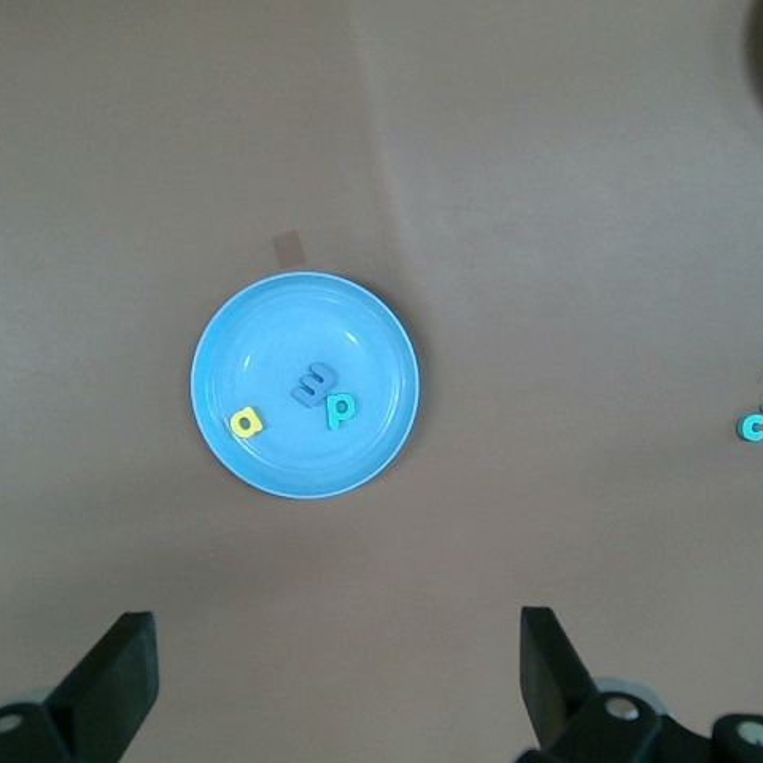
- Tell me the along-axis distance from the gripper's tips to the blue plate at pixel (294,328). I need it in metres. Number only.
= 0.394
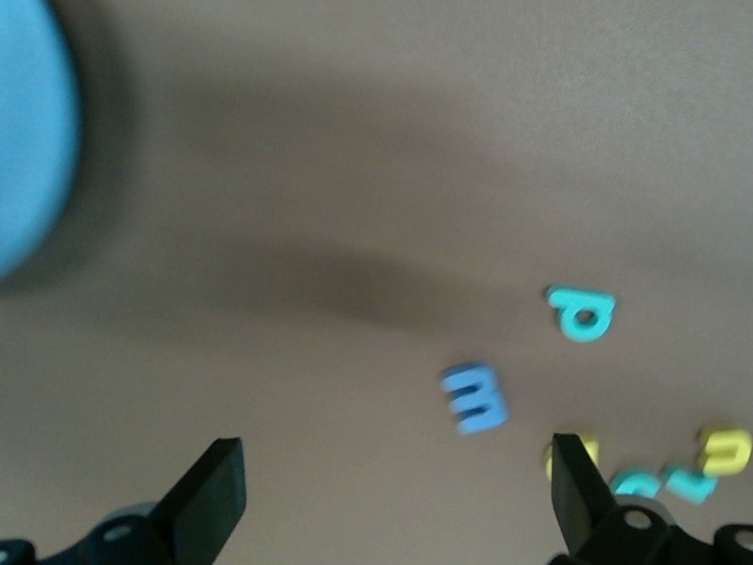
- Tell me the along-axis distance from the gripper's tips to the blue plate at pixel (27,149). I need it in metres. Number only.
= 0.069
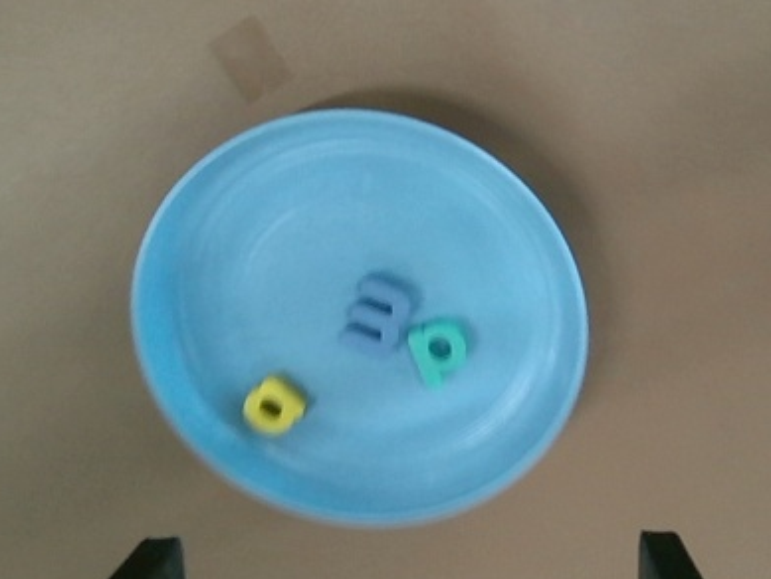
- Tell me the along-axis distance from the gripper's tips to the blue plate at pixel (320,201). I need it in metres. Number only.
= 0.175
